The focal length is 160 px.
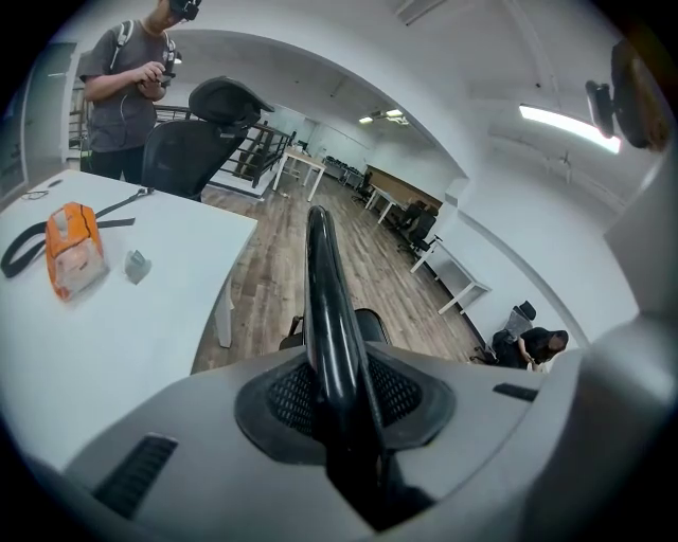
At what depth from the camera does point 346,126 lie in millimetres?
5076

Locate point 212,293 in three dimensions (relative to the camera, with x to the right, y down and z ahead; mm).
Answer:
(-187, 40, 195)

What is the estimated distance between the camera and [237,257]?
0.900 feet

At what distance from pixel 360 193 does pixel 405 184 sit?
1.629 m

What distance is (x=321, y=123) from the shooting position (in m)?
4.860

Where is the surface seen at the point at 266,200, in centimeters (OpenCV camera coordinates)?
(-112.9, -102.0, 221.3)

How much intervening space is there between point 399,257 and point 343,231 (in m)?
1.285

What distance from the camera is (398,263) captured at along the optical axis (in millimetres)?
2855

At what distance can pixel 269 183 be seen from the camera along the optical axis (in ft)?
8.582

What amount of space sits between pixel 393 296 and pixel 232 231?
1.906 m

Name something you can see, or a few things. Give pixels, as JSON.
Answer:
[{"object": "person", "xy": [127, 75]}]

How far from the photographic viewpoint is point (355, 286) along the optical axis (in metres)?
1.703

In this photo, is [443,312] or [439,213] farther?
[439,213]

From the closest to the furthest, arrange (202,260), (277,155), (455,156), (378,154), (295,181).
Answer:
(202,260) < (455,156) < (277,155) < (295,181) < (378,154)

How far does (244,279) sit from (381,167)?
6608mm

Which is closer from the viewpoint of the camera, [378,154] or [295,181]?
[295,181]

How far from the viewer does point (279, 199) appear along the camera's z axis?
245.0 cm

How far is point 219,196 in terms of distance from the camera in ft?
5.595
